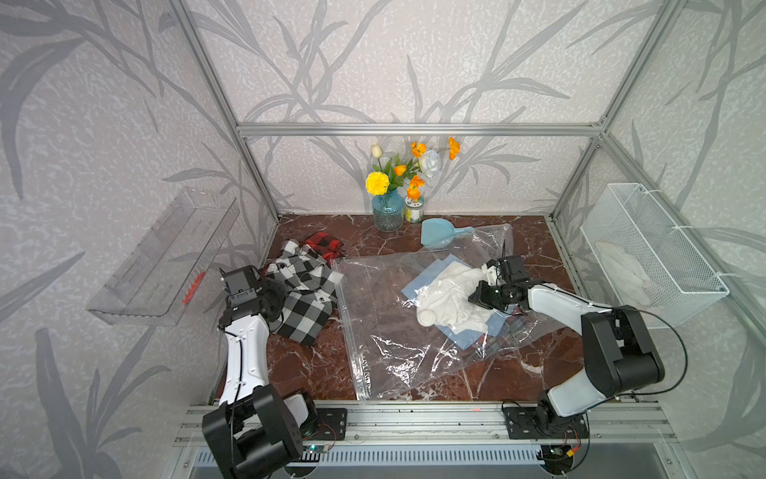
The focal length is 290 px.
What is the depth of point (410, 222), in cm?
120.8
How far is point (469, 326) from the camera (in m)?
0.873
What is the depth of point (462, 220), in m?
1.220
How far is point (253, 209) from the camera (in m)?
1.115
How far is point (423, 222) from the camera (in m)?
1.203
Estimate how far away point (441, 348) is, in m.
0.824
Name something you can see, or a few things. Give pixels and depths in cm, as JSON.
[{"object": "small white lidded jar", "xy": [413, 214], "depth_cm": 117.5}, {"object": "blue glass flower vase", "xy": [389, 216], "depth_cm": 110.0}]
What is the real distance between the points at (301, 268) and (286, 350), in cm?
24.7
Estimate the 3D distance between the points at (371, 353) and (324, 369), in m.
0.137
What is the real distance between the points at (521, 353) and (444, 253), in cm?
42.2
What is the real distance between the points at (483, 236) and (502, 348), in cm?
40.9
